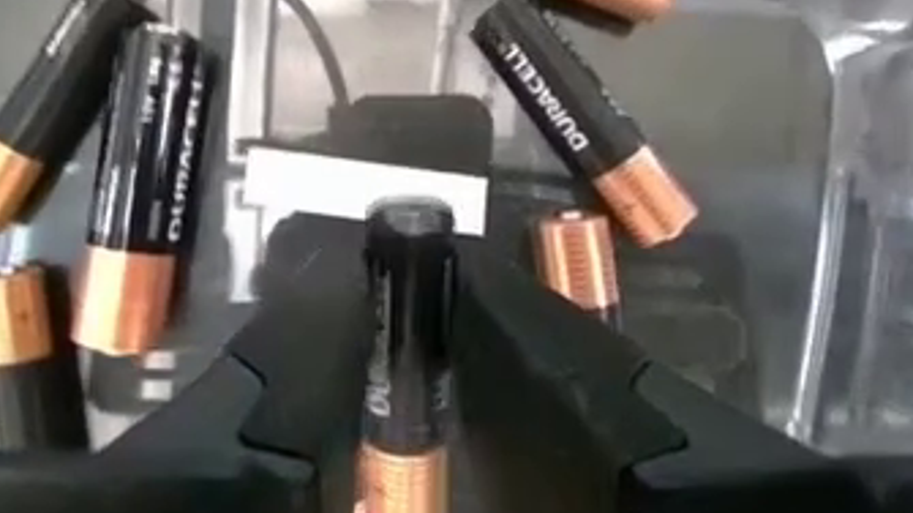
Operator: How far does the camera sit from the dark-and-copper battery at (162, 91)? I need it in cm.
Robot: approx. 13.2 cm
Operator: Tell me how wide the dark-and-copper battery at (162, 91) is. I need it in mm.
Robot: approx. 15 mm
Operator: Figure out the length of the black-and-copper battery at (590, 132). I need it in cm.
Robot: approx. 4.4 cm
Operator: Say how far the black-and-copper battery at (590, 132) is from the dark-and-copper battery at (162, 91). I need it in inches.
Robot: approx. 2.5 in
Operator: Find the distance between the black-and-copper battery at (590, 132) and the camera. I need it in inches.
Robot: approx. 5.2 in
